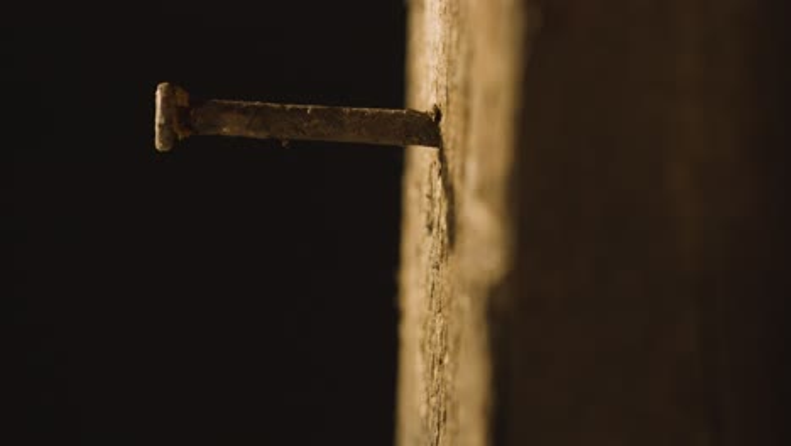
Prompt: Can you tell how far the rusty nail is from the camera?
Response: 14.9 cm

